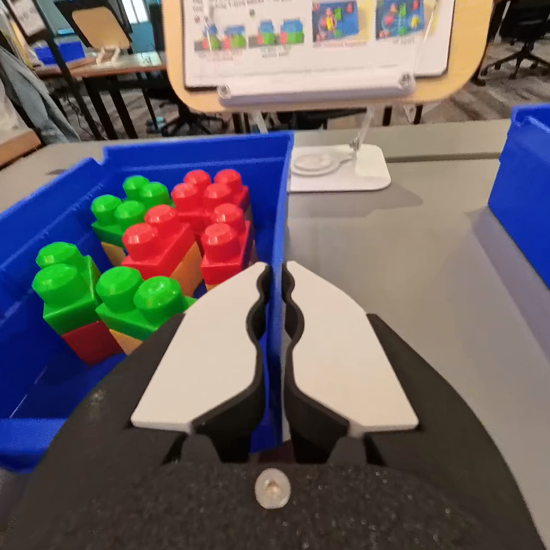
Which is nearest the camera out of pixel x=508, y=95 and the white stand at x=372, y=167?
The white stand at x=372, y=167
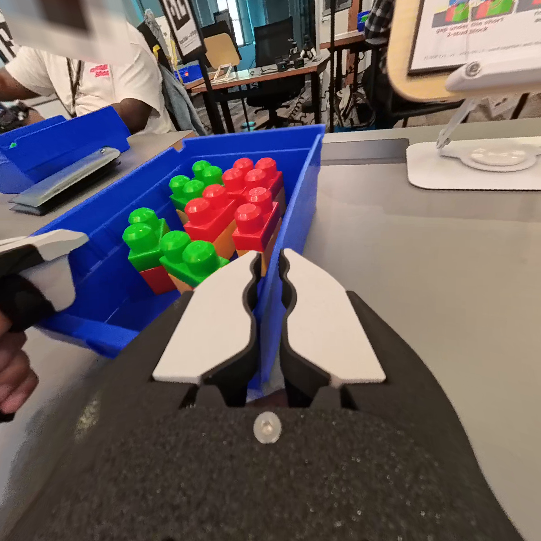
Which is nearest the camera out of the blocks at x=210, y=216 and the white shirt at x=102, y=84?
The blocks
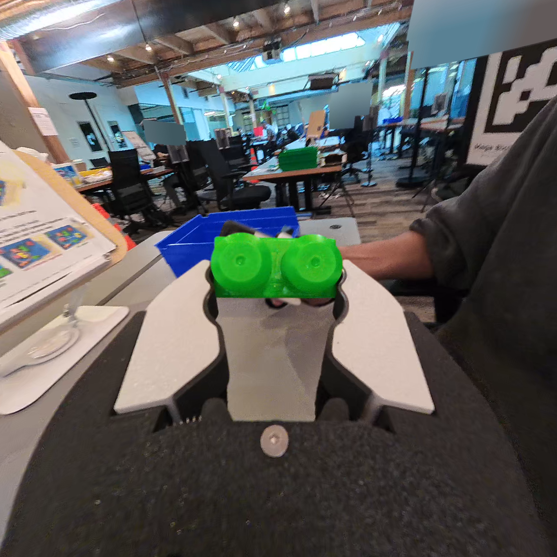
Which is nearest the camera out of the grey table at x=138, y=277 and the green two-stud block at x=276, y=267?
The green two-stud block
